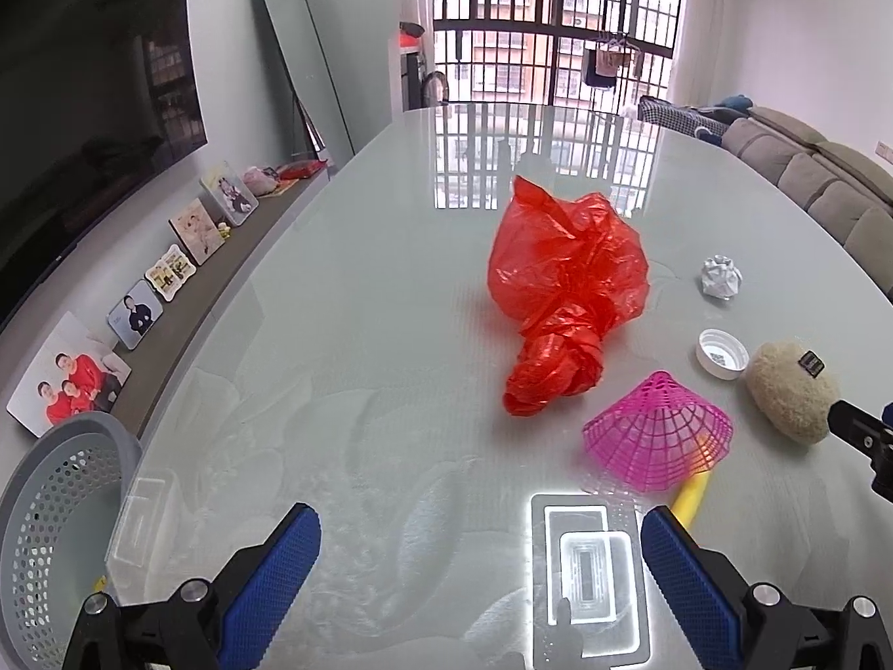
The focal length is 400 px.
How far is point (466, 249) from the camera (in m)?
0.33
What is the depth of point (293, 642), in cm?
13.5
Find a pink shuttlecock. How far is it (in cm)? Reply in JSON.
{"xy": [661, 434], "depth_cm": 20.1}
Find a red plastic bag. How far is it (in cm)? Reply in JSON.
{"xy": [566, 265], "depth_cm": 21.4}
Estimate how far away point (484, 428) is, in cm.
21.0
